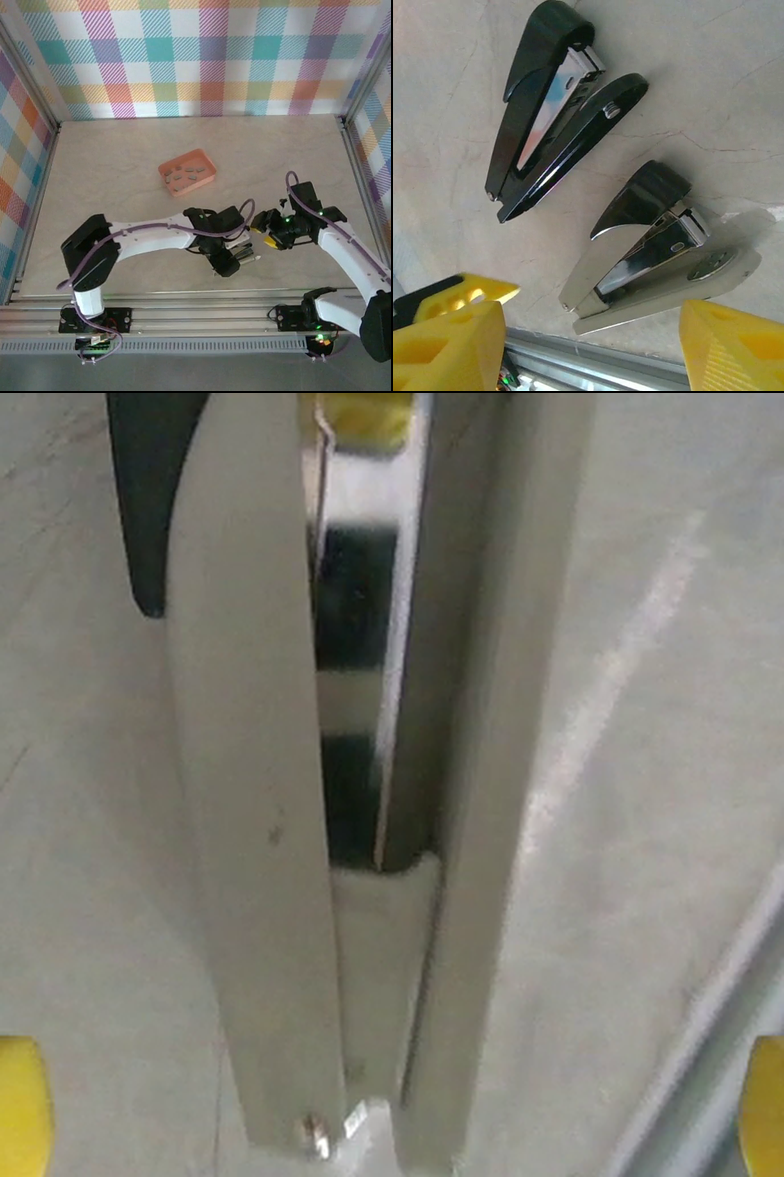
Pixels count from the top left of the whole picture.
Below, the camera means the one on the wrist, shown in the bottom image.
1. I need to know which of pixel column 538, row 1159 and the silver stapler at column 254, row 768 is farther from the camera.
Pixel column 538, row 1159.
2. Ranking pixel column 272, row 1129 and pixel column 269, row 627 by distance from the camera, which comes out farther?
Pixel column 272, row 1129.
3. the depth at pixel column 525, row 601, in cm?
12.1 centimeters.
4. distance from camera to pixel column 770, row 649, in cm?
16.4 centimeters.
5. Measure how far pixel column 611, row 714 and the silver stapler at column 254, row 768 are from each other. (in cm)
6.9 centimeters.
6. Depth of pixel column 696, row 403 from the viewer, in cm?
15.2 centimeters.
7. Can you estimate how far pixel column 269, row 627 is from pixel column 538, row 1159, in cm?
11.9 centimeters.
